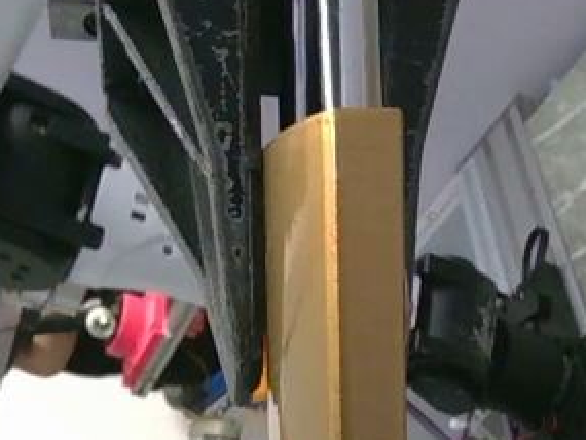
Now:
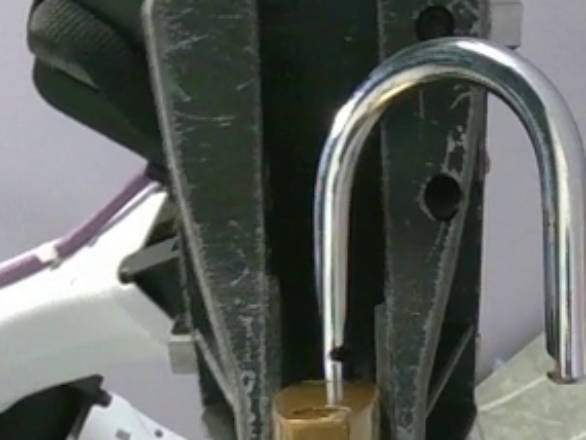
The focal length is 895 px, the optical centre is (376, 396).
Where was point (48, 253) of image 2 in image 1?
moved
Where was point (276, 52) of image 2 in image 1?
moved
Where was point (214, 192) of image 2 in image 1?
moved
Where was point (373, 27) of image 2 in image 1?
out of view
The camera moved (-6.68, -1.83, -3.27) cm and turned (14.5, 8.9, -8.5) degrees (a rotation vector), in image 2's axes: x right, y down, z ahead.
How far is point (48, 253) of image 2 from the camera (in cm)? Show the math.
Same point in image 1: it moved, so can't triangulate
Estimated depth: about 40.0 cm
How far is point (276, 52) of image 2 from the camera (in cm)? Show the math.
Same point in image 1: it moved, so can't triangulate
Estimated depth: about 18.5 cm
